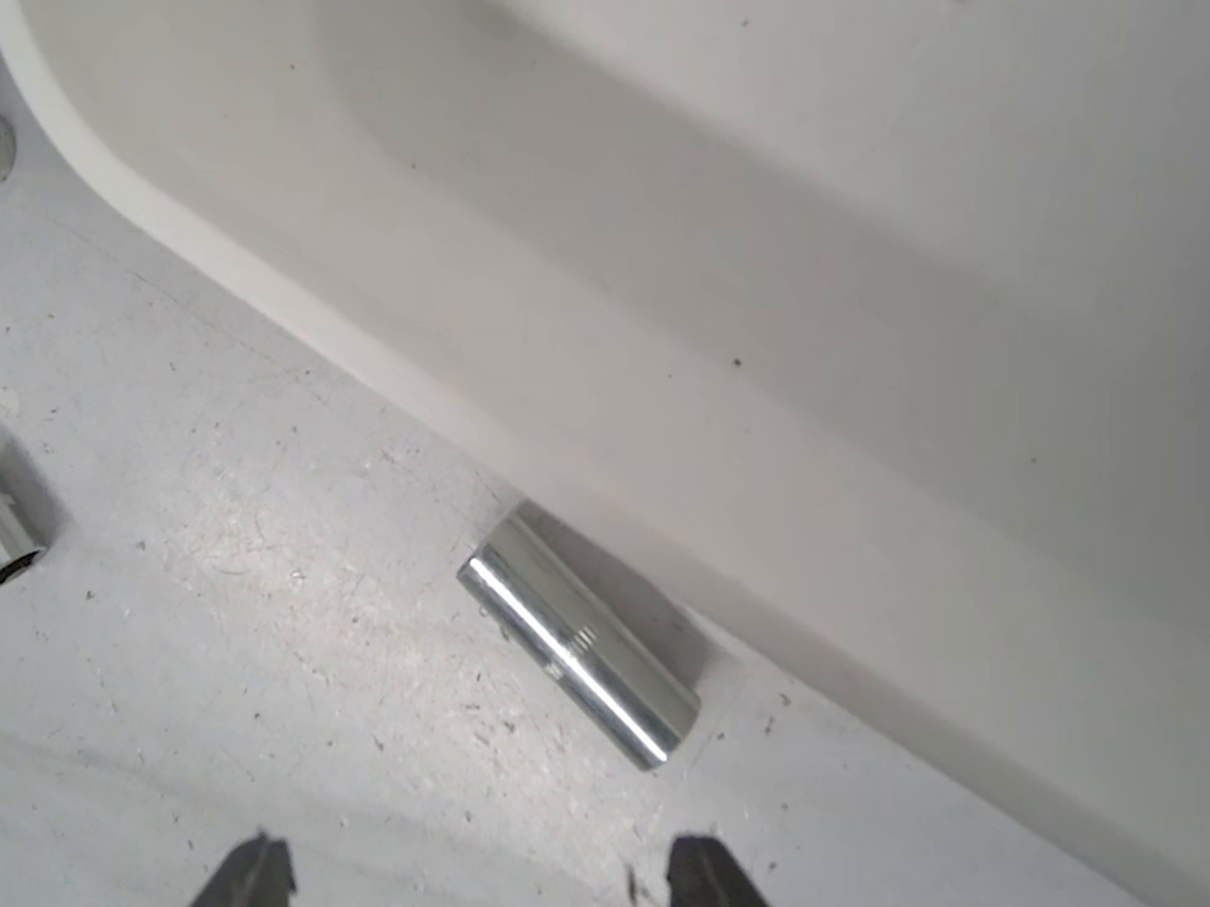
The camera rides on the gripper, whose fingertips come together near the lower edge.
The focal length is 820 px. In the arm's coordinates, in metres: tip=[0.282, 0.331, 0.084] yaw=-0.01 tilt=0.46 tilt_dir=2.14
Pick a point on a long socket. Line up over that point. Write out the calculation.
Long socket: at (581, 636)
Going straight down, the gripper lands at: (577, 673)
Error right in the image ≈ 0.000 m
Error up in the image ≈ 0.006 m
Image right, in the arm's axes = (cos(yaw), sin(yaw)) = (cos(-0.01), sin(-0.01)) = (1.000, -0.010)
Image up, in the arm's axes = (-sin(yaw), cos(yaw)) = (0.010, 1.000)
Move = error right * image right + error up * image up = 0.000 * (1.000, -0.010) + 0.006 * (0.010, 1.000) = (0.000, 0.006) m
New position = tip + move = (0.282, 0.331) + (0.000, 0.006) = (0.282, 0.337) m
Distance to move = sqrt(0.000^2 + 0.006^2) = 0.006 m
Lined up to begin with (within 0.02 m)? 0.006 < 0.02, so yes
